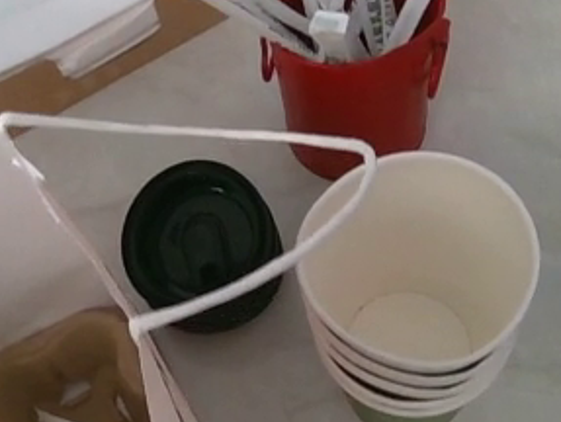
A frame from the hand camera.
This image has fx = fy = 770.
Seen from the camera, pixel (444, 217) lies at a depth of 33.0 centimeters.
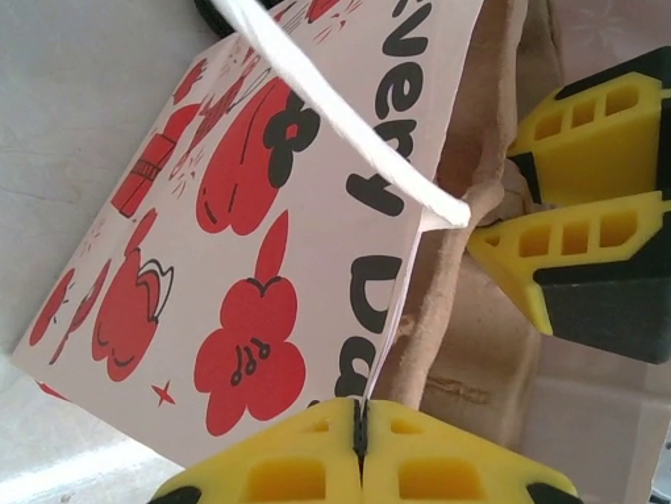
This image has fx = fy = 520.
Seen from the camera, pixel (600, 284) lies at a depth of 12.7 centimeters.
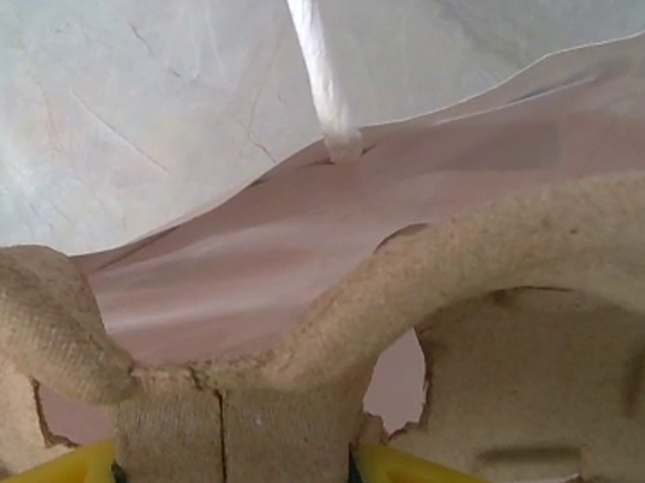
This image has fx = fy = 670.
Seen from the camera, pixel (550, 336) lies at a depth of 9.3 centimeters.
